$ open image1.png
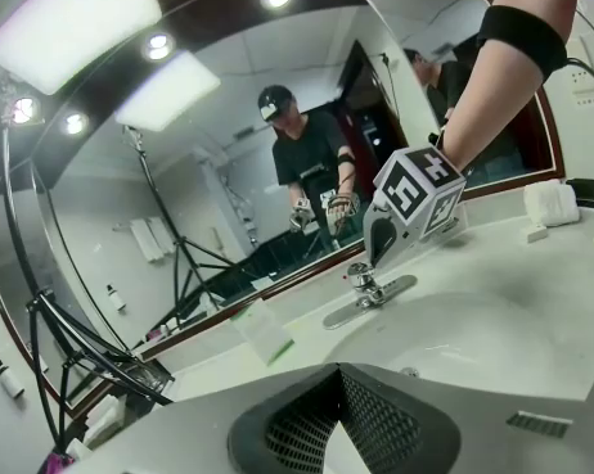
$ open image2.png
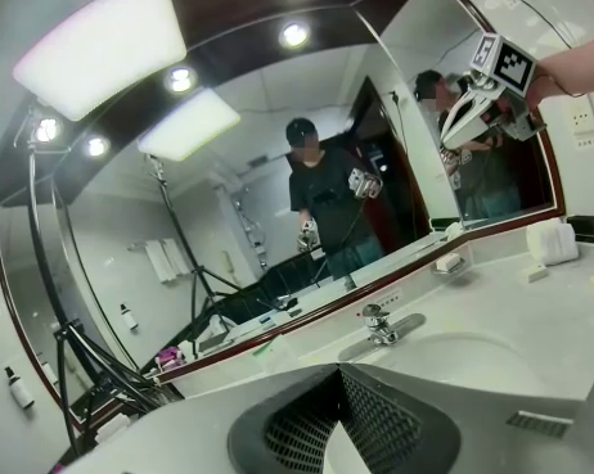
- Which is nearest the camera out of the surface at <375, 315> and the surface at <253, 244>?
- Going with the surface at <375, 315>.
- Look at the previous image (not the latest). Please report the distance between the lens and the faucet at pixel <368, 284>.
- About 0.412 m from the camera.
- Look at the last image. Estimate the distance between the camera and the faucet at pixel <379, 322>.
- Roughly 0.417 m from the viewpoint.
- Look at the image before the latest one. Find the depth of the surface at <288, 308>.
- It's roughly 0.550 m from the lens.
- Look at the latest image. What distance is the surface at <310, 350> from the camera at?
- Around 0.550 m.
